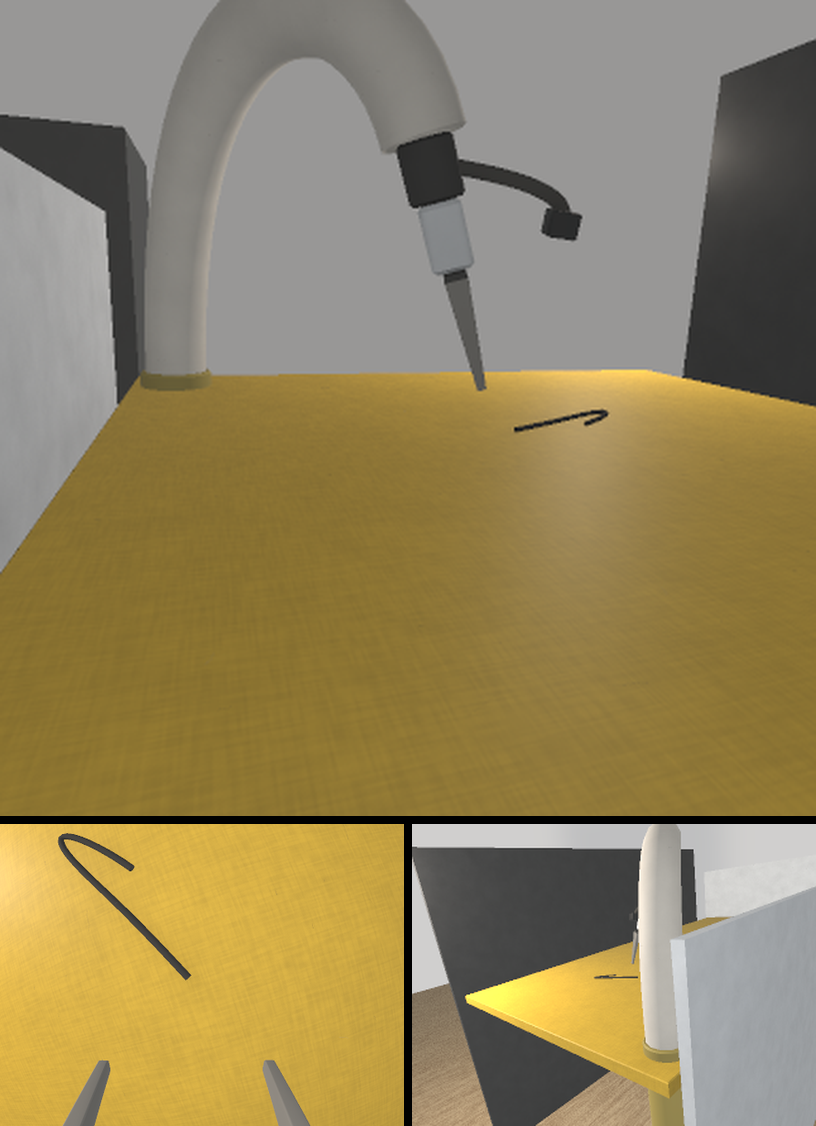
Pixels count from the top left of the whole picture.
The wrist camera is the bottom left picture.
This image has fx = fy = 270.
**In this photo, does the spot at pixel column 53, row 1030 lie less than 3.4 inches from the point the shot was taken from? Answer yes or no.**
No

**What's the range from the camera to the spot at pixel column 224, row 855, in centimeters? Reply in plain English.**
The spot at pixel column 224, row 855 sits 18.2 centimeters from the camera.

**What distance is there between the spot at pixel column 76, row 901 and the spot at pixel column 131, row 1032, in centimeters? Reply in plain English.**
The Euclidean distance from the spot at pixel column 76, row 901 to the spot at pixel column 131, row 1032 measures 11.6 centimeters.

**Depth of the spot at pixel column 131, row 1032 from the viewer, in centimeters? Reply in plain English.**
The distance between the lens and the spot at pixel column 131, row 1032 is 20.2 centimeters.

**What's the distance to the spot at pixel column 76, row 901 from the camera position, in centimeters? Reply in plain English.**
From the viewpoint of this photo, the spot at pixel column 76, row 901 is 19.7 centimeters away.

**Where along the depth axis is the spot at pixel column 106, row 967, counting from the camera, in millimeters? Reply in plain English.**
The estimated depth of the spot at pixel column 106, row 967 from the camera is 199 millimeters.

